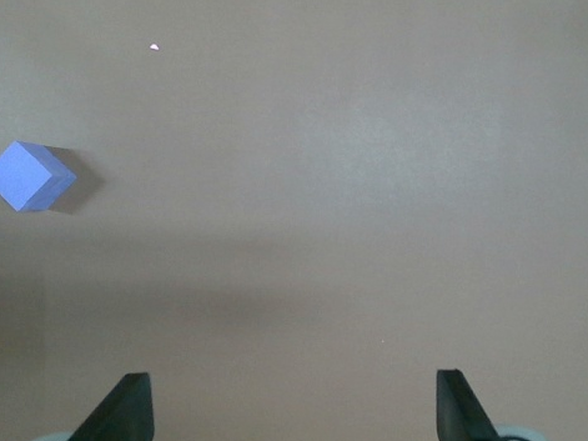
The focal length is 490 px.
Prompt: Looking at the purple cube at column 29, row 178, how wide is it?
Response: It measures about 8.2 centimetres.

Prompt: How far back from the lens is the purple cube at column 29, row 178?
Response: Around 55.6 centimetres.

